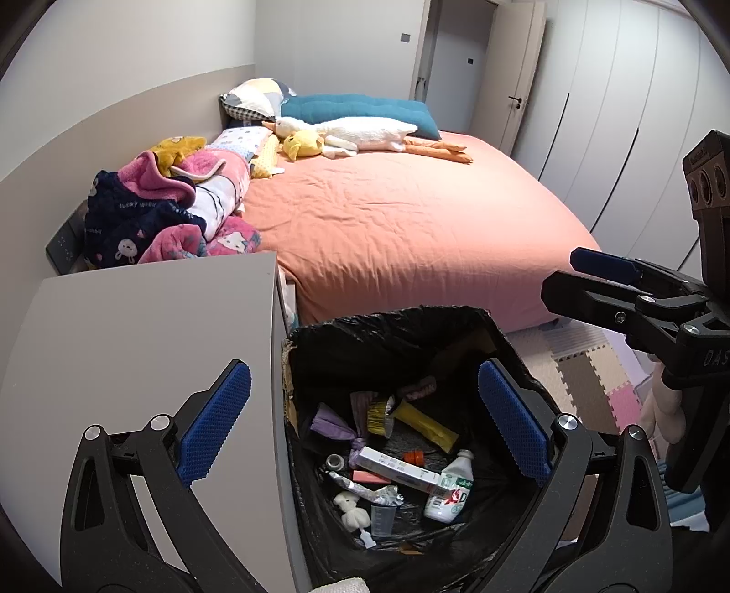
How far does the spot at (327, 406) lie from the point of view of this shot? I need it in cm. 45 cm from the camera.
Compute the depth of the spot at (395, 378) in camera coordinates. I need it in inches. Roughly 19 in from the viewpoint.
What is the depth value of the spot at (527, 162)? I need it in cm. Roughly 202 cm from the viewpoint.
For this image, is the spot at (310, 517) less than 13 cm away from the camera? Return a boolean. false
